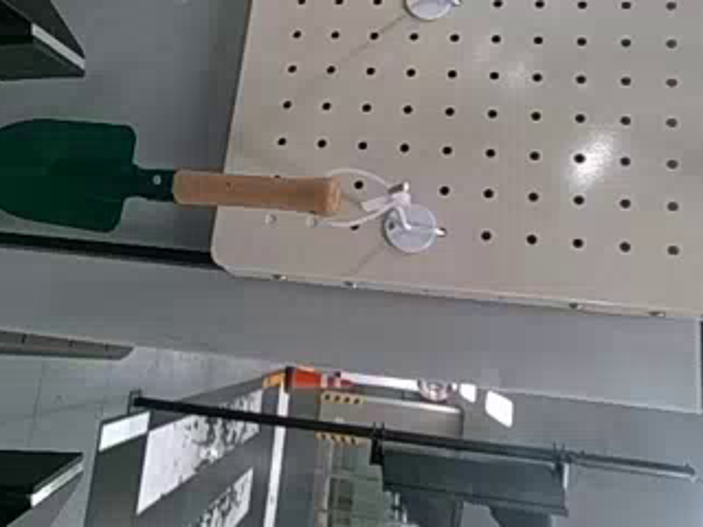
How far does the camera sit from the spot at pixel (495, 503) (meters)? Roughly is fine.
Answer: 1.8
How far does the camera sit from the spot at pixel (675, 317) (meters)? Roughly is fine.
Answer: 0.3
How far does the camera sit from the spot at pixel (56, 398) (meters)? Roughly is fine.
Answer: 1.7
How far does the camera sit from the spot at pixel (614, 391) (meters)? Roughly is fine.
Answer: 0.3
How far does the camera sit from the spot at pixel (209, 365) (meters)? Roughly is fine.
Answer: 2.8
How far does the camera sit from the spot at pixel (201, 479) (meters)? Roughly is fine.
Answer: 2.8
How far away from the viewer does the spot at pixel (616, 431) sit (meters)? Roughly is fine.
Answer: 2.6
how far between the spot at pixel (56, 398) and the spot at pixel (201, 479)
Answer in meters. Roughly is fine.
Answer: 1.4
